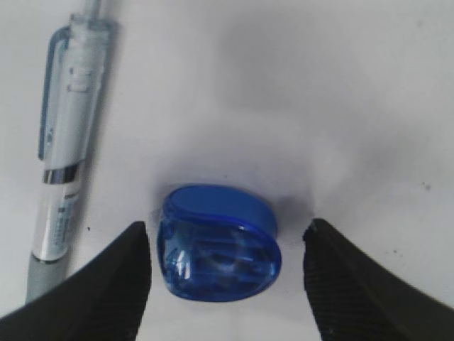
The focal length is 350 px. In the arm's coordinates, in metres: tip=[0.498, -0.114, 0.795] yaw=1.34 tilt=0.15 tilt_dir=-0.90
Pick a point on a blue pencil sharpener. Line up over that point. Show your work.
Blue pencil sharpener: pixel (216, 245)
Going straight down, the gripper lands at: (225, 230)
Gap right in the picture ~ -0.002 m
Gap up in the picture ~ 0.004 m
Picture right, in the arm's axes = (cos(yaw), sin(yaw)) = (cos(1.34), sin(1.34)) = (0.229, 0.973)
Picture up, in the arm's axes = (-sin(yaw), cos(yaw)) = (-0.973, 0.229)
Move = gap right * picture right + gap up * picture up = -0.002 * (0.229, 0.973) + 0.004 * (-0.973, 0.229) = (-0.004, -0.001) m
Target = tip + move = (0.498, -0.114) + (-0.004, -0.001) = (0.494, -0.115) m
Distance to move = sqrt((-0.004)**2 + (-0.001)**2) = 0.004 m
Lined up before moving (within 0.02 m)? 0.004 < 0.02, so yes
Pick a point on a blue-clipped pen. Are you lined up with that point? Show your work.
Blue-clipped pen: pixel (67, 163)
Going straight down, the gripper lands at: (225, 230)
Gap right in the picture ~ -0.048 m
Gap up in the picture ~ 0.026 m
Picture right, in the arm's axes = (cos(yaw), sin(yaw)) = (cos(1.34), sin(1.34)) = (0.229, 0.973)
Picture up, in the arm's axes = (-sin(yaw), cos(yaw)) = (-0.973, 0.229)
Move = gap right * picture right + gap up * picture up = -0.048 * (0.229, 0.973) + 0.026 * (-0.973, 0.229) = (-0.036, -0.041) m
Target = tip + move = (0.498, -0.114) + (-0.036, -0.041) = (0.462, -0.155) m
Distance to move = sqrt((-0.036)**2 + (-0.041)**2) = 0.055 m
Lined up (within 0.02 m)? 0.055 >= 0.02, so no
